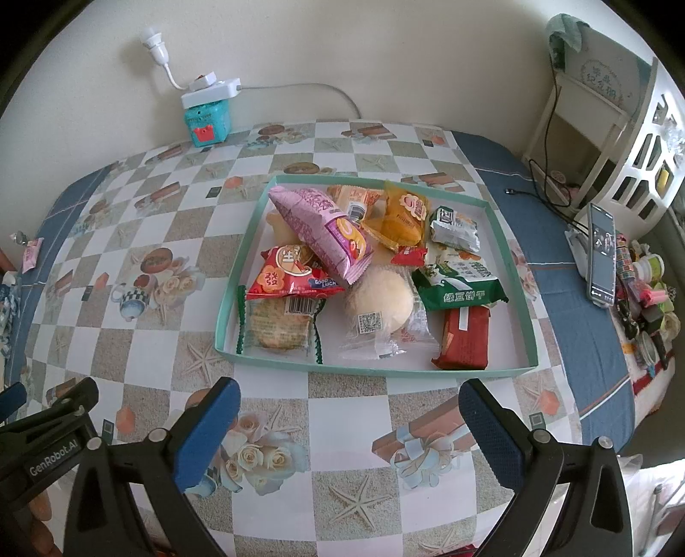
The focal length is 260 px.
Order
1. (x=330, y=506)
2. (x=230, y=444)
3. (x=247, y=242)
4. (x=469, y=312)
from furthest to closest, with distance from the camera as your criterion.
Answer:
(x=247, y=242)
(x=469, y=312)
(x=230, y=444)
(x=330, y=506)

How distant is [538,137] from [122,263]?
2.871ft

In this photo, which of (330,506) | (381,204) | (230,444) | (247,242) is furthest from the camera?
(381,204)

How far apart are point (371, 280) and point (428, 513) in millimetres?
202

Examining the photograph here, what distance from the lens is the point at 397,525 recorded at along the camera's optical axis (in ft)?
0.488

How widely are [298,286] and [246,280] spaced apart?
0.242ft

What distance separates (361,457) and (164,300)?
253 millimetres

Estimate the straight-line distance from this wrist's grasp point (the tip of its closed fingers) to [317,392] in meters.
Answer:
0.092

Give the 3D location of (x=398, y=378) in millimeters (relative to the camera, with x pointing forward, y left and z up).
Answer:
(219, -45, -66)

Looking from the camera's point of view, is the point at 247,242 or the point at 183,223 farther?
the point at 183,223

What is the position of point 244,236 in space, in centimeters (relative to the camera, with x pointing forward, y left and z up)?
(24.8, 10.4, 6.6)

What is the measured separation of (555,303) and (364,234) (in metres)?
0.271

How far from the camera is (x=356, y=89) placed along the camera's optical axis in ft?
1.331

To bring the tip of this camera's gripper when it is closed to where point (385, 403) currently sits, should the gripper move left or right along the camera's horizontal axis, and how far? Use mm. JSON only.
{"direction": "right", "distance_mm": 31}

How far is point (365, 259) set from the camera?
22.4 cm

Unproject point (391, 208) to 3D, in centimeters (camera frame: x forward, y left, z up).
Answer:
(25.7, -4.6, 9.6)

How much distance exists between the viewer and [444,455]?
0.180m

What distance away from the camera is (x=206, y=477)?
0.159 metres

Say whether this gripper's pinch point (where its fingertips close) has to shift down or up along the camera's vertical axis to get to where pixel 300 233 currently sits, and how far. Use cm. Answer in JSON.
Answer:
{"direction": "up", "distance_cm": 9.5}

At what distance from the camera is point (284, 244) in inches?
10.06

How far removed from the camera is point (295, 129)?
0.425 m

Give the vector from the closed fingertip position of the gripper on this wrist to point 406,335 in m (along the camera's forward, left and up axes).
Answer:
(0.073, -0.045, 0.010)

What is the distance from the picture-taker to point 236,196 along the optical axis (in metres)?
0.320

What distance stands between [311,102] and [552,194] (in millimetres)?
551

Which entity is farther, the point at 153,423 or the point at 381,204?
the point at 381,204

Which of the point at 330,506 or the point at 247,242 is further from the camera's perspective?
the point at 247,242

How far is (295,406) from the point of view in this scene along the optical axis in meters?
0.202
